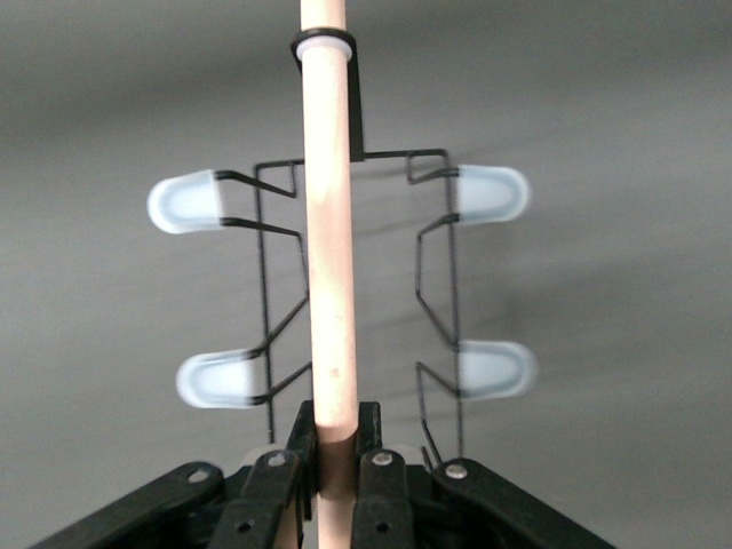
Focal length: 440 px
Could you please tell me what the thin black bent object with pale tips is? It appears to be a black wire rack or holder with translucent white caps on its prongs.
Estimate the distance from the camera to point (551, 64). Measure in centimetres. Number only. 36.6
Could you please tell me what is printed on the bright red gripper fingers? The gripper fingers are black, with no visible print.
Quick one: depth of point (703, 37), in centimetres? Number only. 35.4
What's the range from the camera to the rod at pixel (329, 229), in centimetres? Number only. 14.1
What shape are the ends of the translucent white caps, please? Rounded
In terms of distance to the camera, which is greater: point (384, 236) or point (101, 426)? point (101, 426)
